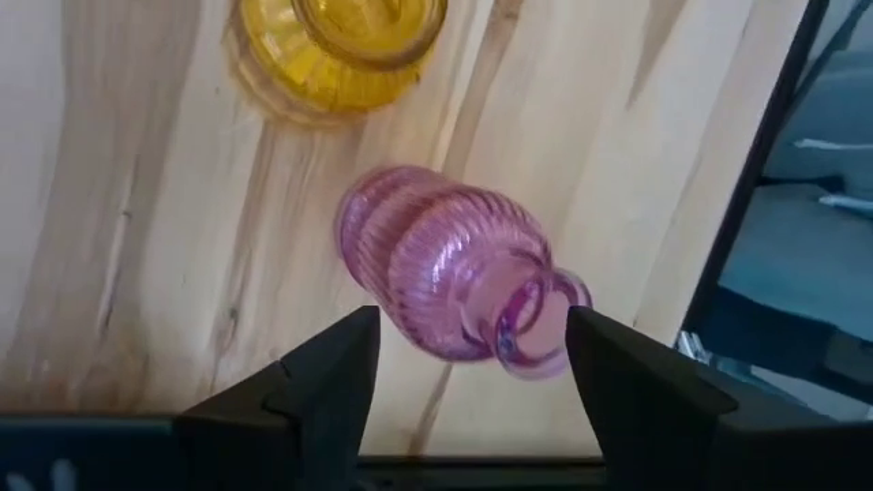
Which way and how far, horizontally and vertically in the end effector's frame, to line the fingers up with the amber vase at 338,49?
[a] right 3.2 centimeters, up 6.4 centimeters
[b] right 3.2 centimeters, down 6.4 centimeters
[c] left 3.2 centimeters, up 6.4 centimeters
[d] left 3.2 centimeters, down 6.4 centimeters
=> c
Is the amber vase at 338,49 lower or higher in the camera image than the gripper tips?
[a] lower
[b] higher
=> b
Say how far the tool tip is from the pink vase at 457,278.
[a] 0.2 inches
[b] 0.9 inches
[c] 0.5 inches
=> b
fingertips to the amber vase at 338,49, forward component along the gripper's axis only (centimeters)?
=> 0.9 centimeters
